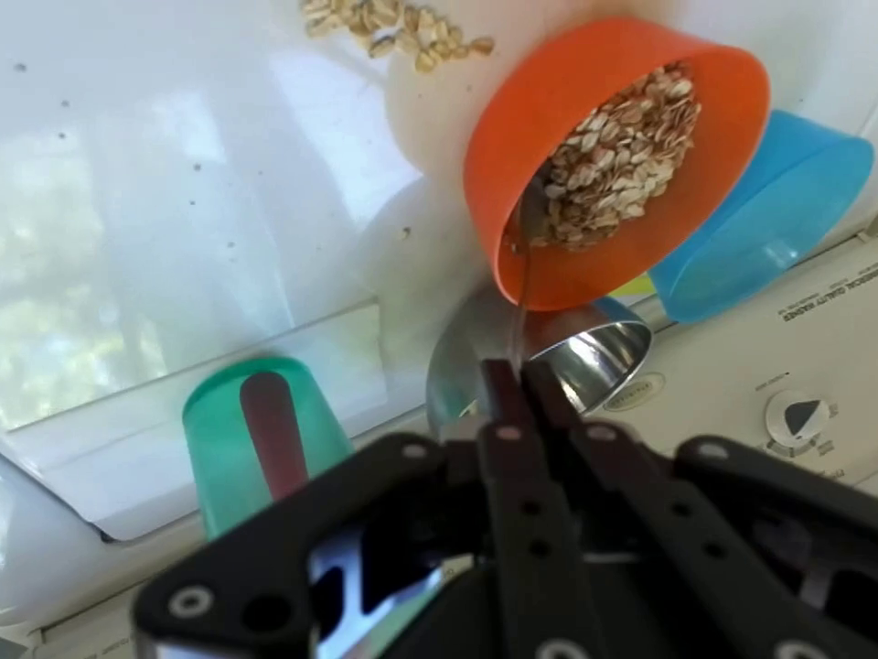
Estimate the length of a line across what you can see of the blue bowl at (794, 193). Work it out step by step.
Physical size: about 11.7 cm
Edge pixels: (685, 321), (833, 130)
Size in pixels = sqrt((833 - 685)^2 + (321 - 130)^2) = 242 px
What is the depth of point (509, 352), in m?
0.292
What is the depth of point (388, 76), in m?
0.223
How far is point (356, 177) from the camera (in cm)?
24.9
